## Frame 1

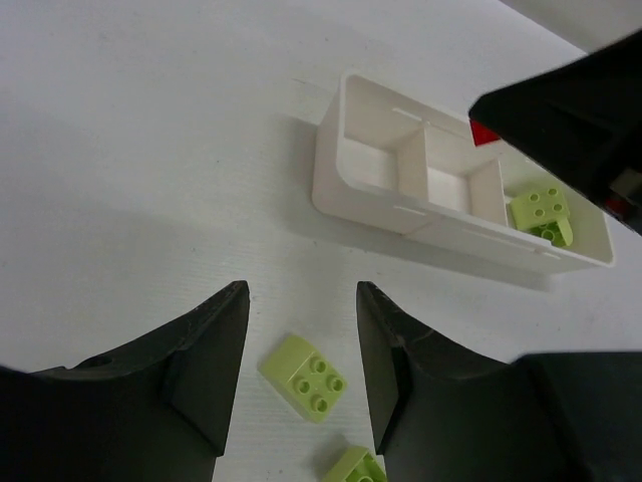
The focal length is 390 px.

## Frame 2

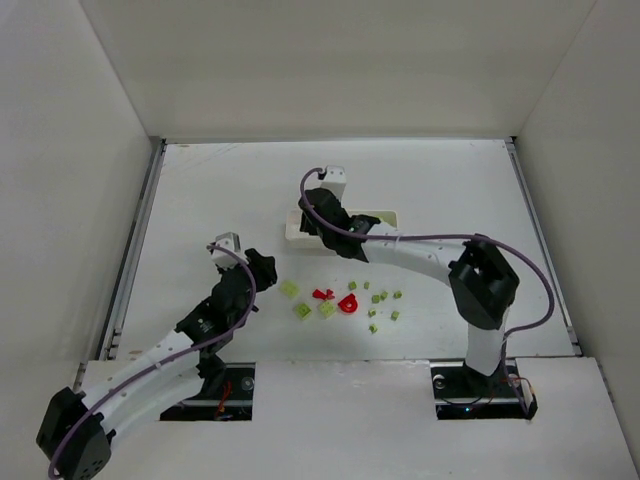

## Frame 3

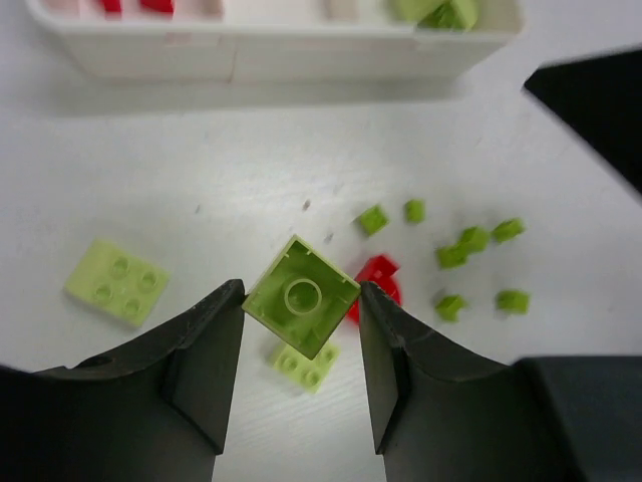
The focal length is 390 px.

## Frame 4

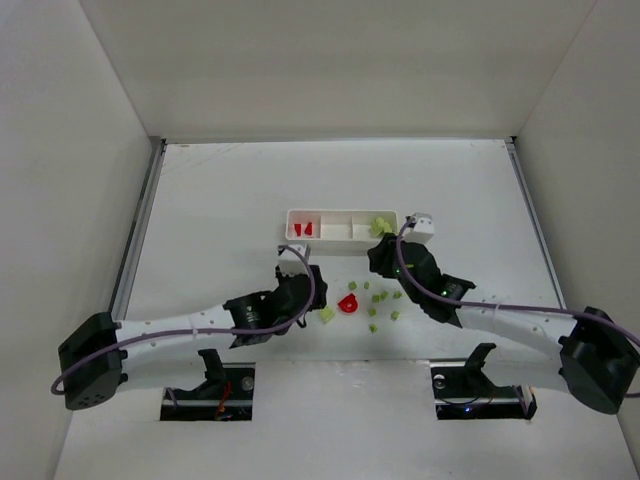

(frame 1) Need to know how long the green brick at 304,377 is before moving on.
5.1 centimetres.
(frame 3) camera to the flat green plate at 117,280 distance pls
21.5 centimetres.
